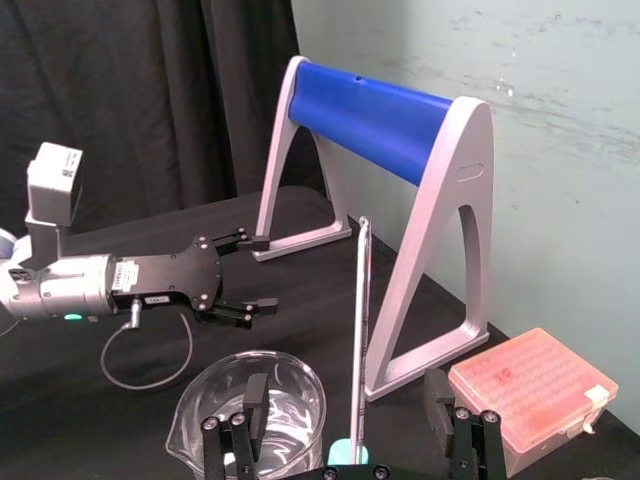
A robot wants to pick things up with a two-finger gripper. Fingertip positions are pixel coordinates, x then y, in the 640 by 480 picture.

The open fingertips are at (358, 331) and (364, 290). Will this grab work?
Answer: No

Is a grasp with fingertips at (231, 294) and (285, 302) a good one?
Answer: No

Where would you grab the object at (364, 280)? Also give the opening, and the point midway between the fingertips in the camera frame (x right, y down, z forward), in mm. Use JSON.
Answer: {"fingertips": [[331, 307], [392, 311]], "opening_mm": 28, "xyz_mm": [17, 28, 179]}

